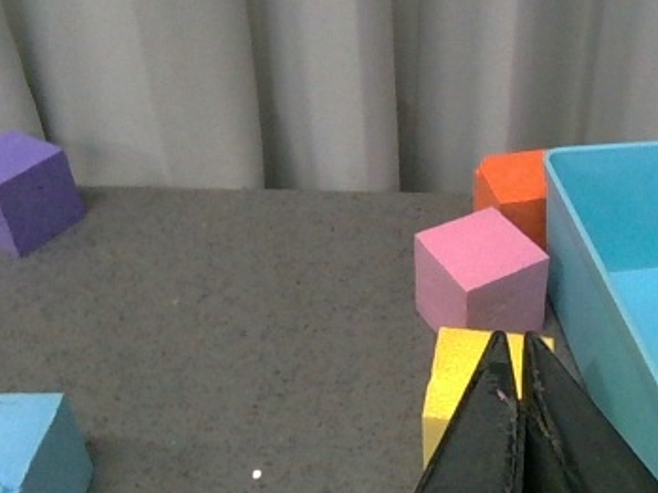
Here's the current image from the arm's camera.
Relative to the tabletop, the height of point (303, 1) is 15.3 centimeters.
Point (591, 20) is 12.2 centimeters above the tabletop.
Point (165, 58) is 11.8 centimeters above the tabletop.
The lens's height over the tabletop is 33.6 centimeters.
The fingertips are 26.3 centimeters off the tabletop.
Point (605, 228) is 4.0 centimeters above the tabletop.
